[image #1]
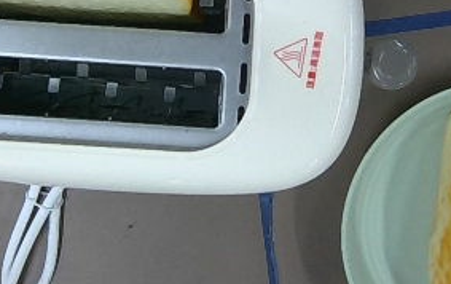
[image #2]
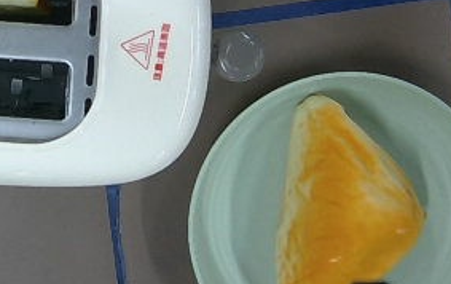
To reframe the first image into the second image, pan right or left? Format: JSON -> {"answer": "right"}
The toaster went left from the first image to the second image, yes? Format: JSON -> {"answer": "yes"}
